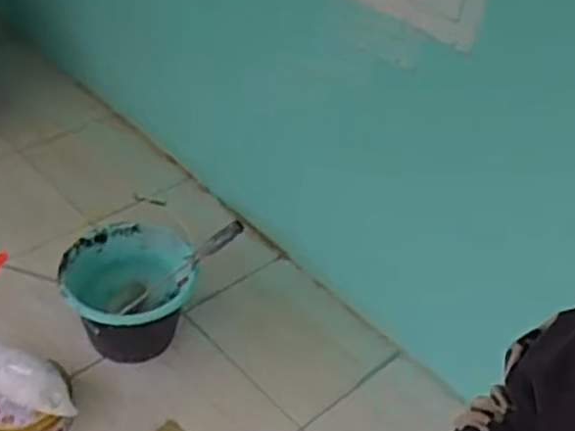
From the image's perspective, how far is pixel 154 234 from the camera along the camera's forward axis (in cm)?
161.7

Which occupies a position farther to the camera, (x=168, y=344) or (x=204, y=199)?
(x=204, y=199)

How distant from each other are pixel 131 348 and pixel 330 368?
45.1 cm

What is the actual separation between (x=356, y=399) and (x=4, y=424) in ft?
2.390

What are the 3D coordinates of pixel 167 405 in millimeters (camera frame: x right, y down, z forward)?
(-247, 389, 1506)

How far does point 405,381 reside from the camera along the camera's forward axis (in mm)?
1655

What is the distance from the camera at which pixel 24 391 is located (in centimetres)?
136.6

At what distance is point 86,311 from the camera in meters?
1.456

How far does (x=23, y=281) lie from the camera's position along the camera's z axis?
1.636 meters

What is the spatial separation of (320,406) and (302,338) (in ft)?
0.613

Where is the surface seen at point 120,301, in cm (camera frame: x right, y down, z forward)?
(-35.5, 18.3, 155.8)

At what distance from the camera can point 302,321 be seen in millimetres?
1773

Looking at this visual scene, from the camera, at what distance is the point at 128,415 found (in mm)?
1475

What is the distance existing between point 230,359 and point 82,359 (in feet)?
1.074

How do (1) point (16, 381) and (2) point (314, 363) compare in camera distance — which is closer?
(1) point (16, 381)

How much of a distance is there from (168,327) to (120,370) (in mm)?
154

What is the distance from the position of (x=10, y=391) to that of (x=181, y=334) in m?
0.412

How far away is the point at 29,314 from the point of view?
5.382ft

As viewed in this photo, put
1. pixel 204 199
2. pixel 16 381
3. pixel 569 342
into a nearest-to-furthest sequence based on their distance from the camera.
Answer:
pixel 569 342, pixel 16 381, pixel 204 199

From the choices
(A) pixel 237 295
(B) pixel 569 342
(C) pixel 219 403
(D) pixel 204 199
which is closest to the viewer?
(B) pixel 569 342

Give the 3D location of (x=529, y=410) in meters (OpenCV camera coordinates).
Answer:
(0.101, 0.081, 0.312)

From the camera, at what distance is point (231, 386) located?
5.271ft
